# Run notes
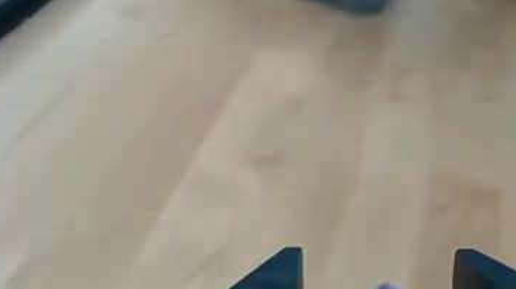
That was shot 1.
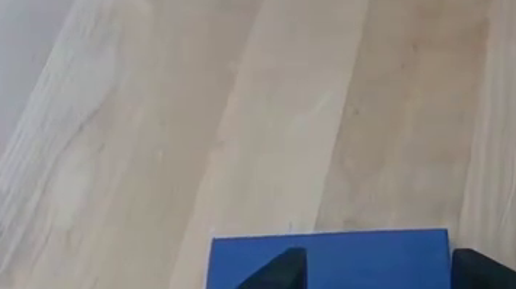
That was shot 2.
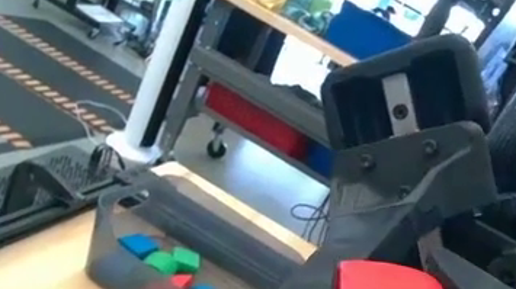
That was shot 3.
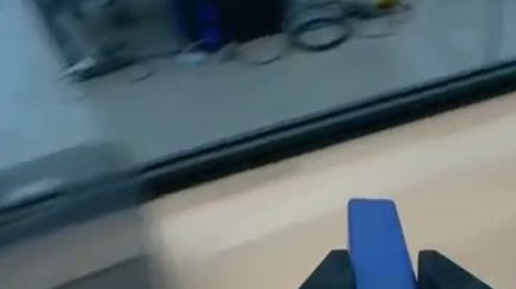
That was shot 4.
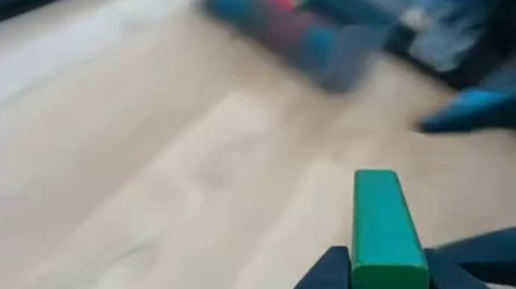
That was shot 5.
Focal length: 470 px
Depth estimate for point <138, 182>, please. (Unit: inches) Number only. 13
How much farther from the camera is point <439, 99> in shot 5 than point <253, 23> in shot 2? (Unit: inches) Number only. 13
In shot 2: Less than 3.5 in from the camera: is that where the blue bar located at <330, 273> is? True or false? False
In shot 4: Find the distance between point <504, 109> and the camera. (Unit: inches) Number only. 14
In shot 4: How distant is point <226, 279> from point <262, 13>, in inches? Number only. 87
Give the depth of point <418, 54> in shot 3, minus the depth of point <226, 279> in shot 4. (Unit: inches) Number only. -4
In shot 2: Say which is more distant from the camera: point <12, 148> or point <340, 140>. point <12, 148>
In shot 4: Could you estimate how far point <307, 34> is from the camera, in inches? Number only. 93
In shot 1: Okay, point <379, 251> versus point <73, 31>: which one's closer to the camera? point <379, 251>
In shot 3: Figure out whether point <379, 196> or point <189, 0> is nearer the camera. point <379, 196>
